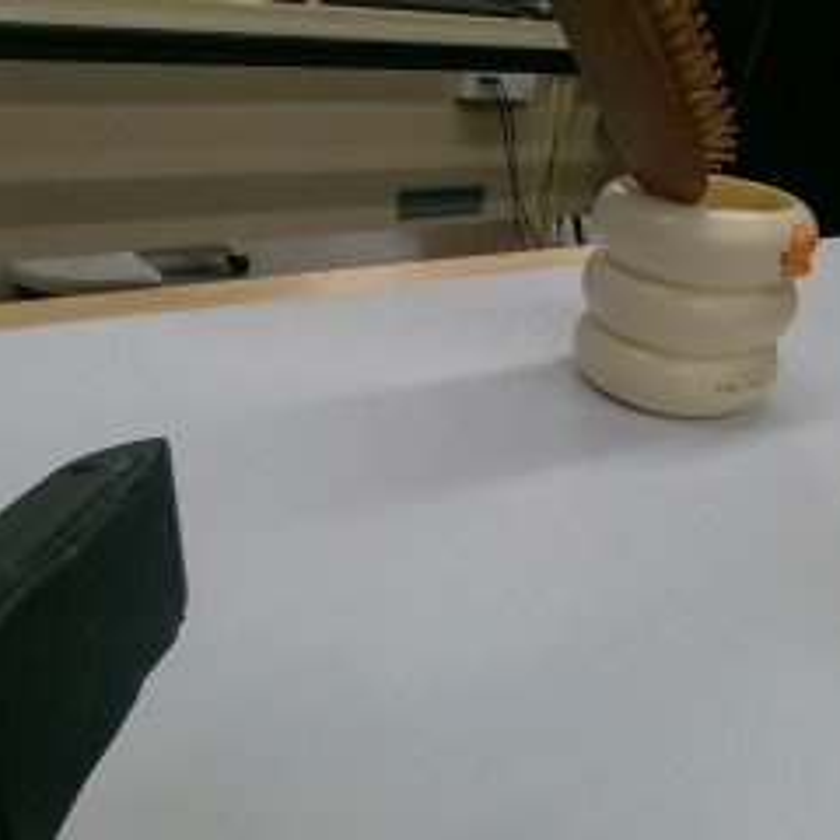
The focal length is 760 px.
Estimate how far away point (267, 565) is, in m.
0.25
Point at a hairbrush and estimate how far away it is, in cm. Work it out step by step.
Pixel: (638, 40)
Edges: (602, 112), (714, 63)
Size in the image = √((714 - 602)² + (112 - 63)²) = 122 px
Real size ≈ 4.7 cm
Distance from the camera = focal length × real size / size in the image = 760 × 4.7 / 122 = 29.3 cm
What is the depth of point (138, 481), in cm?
8.1
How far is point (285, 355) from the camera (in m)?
0.39
